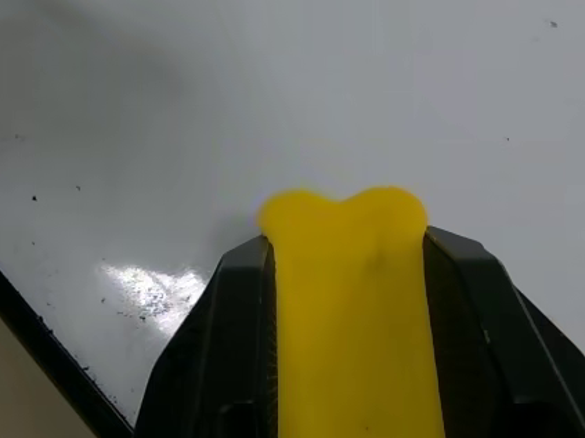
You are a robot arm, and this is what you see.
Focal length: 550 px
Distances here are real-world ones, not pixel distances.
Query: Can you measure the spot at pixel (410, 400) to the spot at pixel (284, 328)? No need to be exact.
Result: It's about 1 in.
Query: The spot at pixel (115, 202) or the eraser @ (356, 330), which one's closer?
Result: the eraser @ (356, 330)
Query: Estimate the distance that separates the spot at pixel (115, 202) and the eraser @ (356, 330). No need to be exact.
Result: 2 in or so.
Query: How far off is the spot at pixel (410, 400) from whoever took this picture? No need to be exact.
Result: Its depth is about 3 in.
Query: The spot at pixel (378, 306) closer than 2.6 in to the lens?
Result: No
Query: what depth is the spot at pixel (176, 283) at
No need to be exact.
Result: Approximately 4 in.
